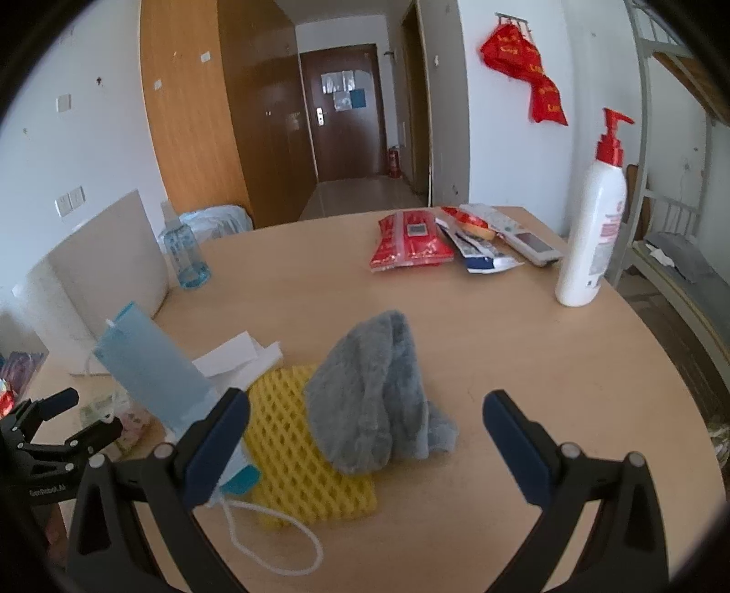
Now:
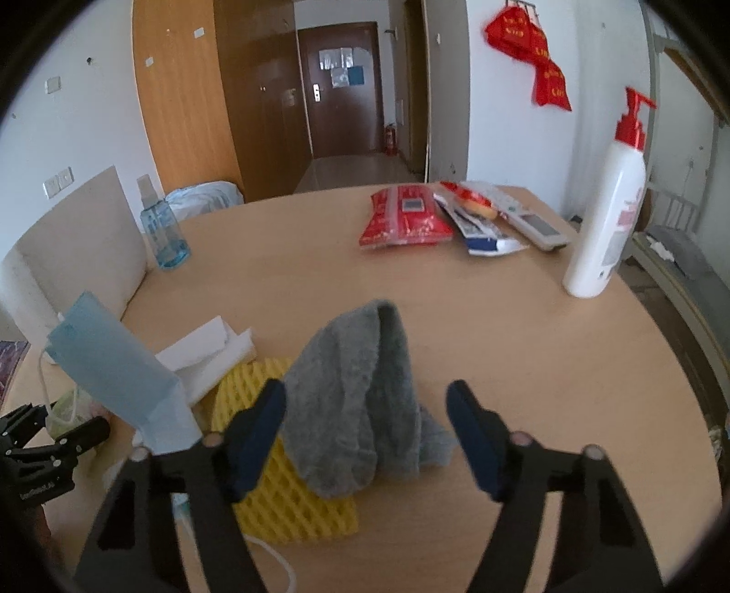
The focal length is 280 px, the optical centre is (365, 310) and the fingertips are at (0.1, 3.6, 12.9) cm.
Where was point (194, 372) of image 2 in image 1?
[226, 379]
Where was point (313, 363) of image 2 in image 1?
[337, 365]
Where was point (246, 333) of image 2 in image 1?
[273, 345]
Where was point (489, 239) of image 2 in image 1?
[486, 258]
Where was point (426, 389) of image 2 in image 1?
[433, 386]
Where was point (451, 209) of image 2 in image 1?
[452, 232]
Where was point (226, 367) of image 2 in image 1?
[257, 373]
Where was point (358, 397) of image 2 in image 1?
[376, 387]
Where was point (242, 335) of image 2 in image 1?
[270, 347]
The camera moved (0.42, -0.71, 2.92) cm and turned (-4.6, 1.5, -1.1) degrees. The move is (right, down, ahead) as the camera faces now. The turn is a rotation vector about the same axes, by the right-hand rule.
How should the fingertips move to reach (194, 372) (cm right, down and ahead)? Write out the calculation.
Match in image 1: (226, 379)
Lens distortion: too large to triangulate
Estimated depth ≈ 16.1 cm
Right of the camera ≈ -11.7 cm
Down from the camera ≈ 4.2 cm
Offset = (right, down, depth) − fingertips = (-11.7, 4.2, 16.1) − (0.1, 3.6, 12.9) = (-11.8, 0.6, 3.2) cm
Between the fingers? no
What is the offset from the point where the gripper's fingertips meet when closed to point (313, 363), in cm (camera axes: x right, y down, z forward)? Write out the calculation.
Match in image 1: (337, 365)
Lens distortion: small
Without the rotation = (337, 365) rotated by (4.6, -1.5, 1.1) degrees = (329, 341)
Parallax in y = 341 − 363 = -22 px
Pixels from centre = 341 − 310 = 31 px
Depth = (focal length × move down − pixels from centre × move ahead) / parallax = (280 × (-0.71) − 31 × 2.92) / (-22) = (-198.8 − 90.52) / (-22) = -289.32 / (-22) = 13.2 cm
Right of the camera = (x − centre x) × depth / focal length = (313 − 365) × 13.2 / 280 = -2.5 cm
Down from the camera = (y − centre y) × depth / focal length = (363 − 310) × 13.2 / 280 = 2.5 cm
Offset = (right, down, depth) − fingertips = (-2.5, 2.5, 13.2) − (0.1, 3.6, 12.9) = (-2.6, -1.1, 0.3) cm
Between the fingers? maybe
